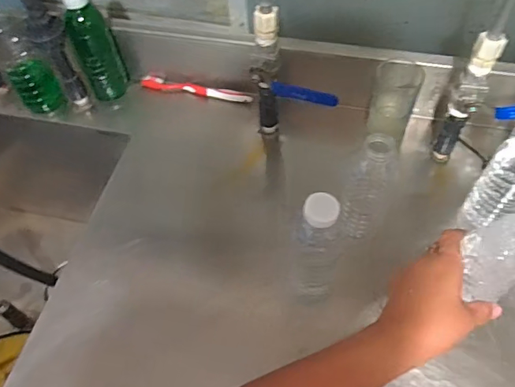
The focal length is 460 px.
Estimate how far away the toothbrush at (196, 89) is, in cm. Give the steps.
Opposite edges: (140, 80), (252, 101)
Actual size across the view: about 18.4 cm
Size in the image = sqrt((252 - 140)^2 + (101 - 80)^2) = 114 px
Depth = focal length * actual size / size in the image = 460 * 18.4 / 114 = 74.2 cm
